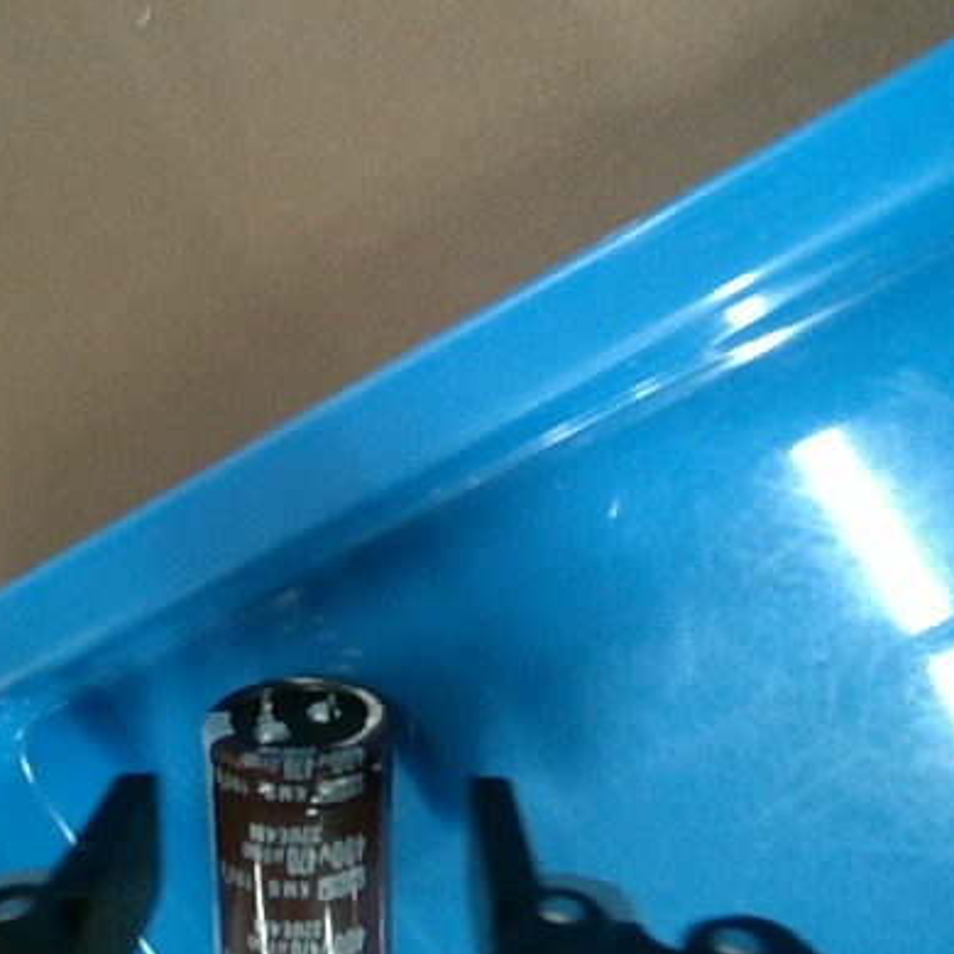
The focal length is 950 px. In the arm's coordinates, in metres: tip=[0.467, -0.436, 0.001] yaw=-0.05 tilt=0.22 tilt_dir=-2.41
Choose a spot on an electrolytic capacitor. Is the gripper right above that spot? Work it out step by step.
Electrolytic capacitor: pixel (297, 847)
Going straight down, the gripper lands at: (310, 858)
Error right in the image ≈ 0.004 m
Error up in the image ≈ 0.019 m
Image right, in the arm's axes = (cos(yaw), sin(yaw)) = (cos(-0.05), sin(-0.05)) = (0.999, -0.050)
Image up, in the arm's axes = (-sin(yaw), cos(yaw)) = (0.050, 0.999)
Move = error right × image right + error up × image up = 0.004 × (0.999, -0.050) + 0.019 × (0.050, 0.999) = (0.005, 0.019) m
Target = tip + move = (0.467, -0.436) + (0.005, 0.019) = (0.472, -0.417) m
Distance to move = √(0.005² + 0.019²) = 0.01965 m
Lined up (within 0.02 m)? 0.01965 < 0.02, so yes
